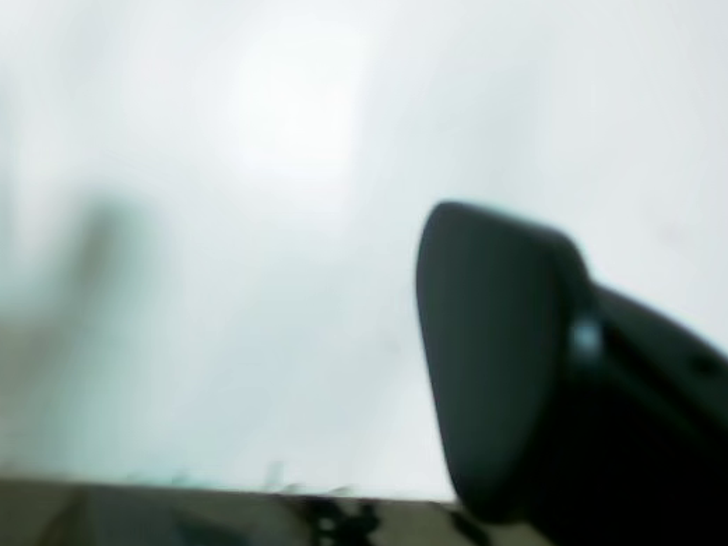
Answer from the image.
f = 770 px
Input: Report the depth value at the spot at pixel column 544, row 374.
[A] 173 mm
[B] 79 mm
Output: B
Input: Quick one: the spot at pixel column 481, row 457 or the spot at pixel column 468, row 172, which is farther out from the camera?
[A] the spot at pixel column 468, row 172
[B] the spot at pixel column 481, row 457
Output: A
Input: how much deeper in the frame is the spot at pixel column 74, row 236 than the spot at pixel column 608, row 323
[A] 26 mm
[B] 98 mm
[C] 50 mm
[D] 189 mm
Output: B
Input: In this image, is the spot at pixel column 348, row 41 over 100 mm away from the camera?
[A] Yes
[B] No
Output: A
